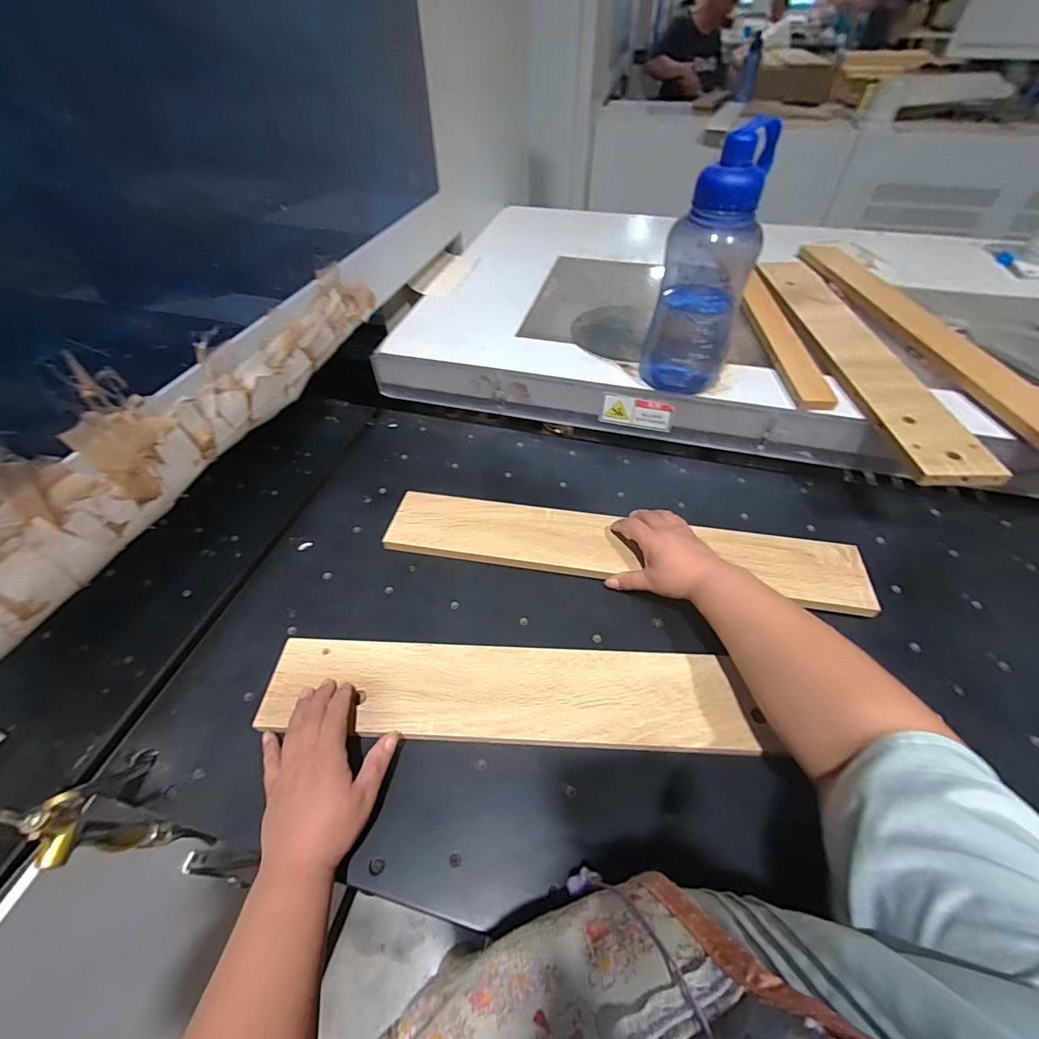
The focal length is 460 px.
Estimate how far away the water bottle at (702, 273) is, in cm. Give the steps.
Edges: (757, 116), (686, 396)
True size ~ 33.6 cm
Size in pixels = sqrt((757 - 686)**2 + (396 - 116)**2) = 289 px
Distance = focal length * true size / size in pixels = 460 * 33.6 / 289 = 53.5 cm
